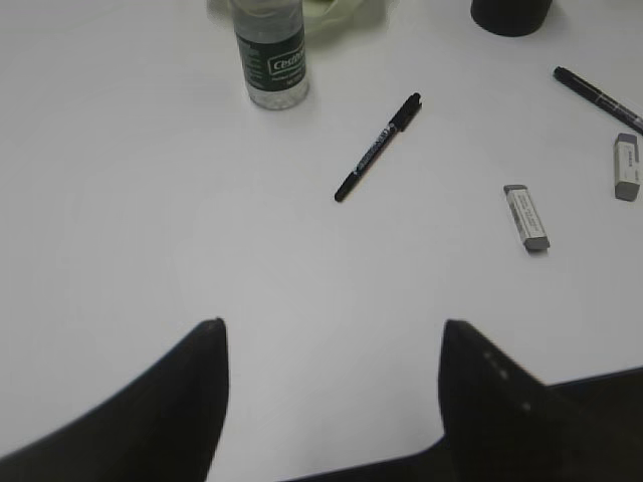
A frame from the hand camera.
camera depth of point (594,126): 457 mm
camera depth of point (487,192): 420 mm
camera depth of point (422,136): 454 mm
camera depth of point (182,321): 362 mm
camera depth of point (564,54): 509 mm
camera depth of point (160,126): 465 mm
